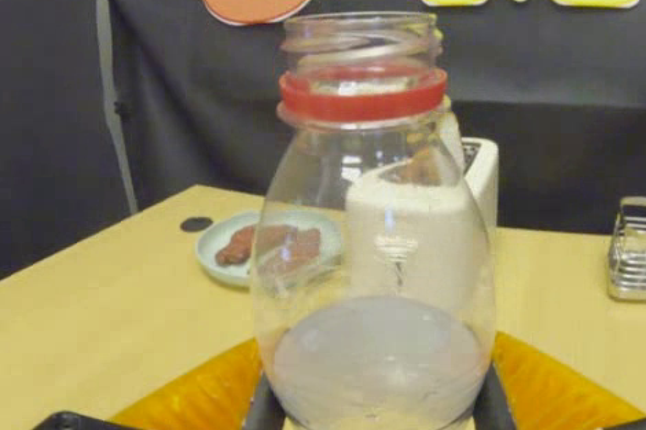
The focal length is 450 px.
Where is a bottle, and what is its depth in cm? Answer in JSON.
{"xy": [371, 242], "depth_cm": 8.9}
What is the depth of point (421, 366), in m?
0.090
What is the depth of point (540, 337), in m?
0.378
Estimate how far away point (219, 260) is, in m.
0.533
